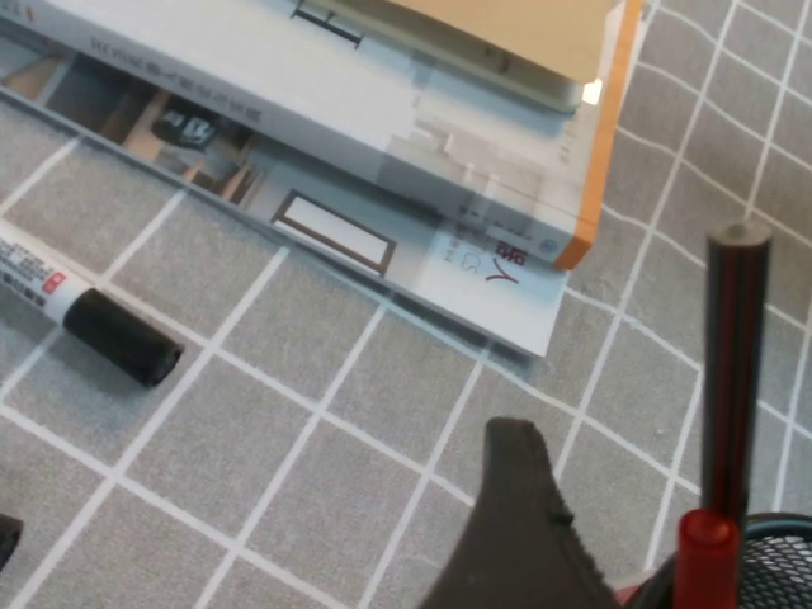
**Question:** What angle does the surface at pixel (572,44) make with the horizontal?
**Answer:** 3 degrees

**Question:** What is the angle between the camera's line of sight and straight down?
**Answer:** 34 degrees

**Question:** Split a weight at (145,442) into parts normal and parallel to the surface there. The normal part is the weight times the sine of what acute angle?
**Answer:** 90 degrees

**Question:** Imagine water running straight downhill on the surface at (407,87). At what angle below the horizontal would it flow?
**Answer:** 1 degree

